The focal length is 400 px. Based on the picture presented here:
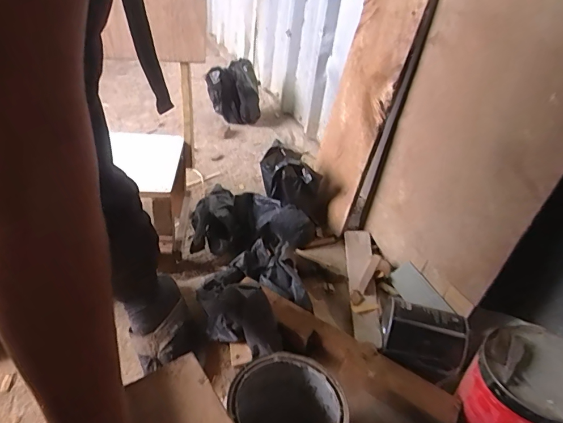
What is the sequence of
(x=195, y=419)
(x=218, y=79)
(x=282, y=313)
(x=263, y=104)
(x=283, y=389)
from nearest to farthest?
(x=195, y=419), (x=283, y=389), (x=282, y=313), (x=218, y=79), (x=263, y=104)

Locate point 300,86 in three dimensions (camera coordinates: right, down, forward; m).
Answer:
(0.068, -0.483, 1.596)

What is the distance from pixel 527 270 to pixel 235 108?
1.112m

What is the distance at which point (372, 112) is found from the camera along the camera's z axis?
3.016ft

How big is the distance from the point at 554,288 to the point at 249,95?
3.903 ft

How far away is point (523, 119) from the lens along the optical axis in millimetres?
670

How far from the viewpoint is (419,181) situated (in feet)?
2.920

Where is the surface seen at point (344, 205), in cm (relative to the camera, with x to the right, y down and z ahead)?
(15.2, -1.1, 99.2)

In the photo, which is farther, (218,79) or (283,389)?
(218,79)

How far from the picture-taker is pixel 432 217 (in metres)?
0.860

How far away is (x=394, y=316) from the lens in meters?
0.685

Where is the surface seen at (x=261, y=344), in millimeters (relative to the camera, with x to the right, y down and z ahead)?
(-34, 225, 657)

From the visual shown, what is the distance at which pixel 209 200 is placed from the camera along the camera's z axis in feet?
3.321

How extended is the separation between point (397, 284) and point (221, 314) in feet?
1.384

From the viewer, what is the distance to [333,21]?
1.317 m

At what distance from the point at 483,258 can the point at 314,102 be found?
2.991ft

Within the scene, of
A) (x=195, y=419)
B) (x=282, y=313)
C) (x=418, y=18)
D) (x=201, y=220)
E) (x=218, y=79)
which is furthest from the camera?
(x=218, y=79)

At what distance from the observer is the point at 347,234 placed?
1.014 metres

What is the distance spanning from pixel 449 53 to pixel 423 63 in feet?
0.217

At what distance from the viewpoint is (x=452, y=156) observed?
821 millimetres

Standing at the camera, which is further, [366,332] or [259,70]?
[259,70]

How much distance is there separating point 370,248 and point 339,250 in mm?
77

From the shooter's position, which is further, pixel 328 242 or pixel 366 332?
pixel 328 242
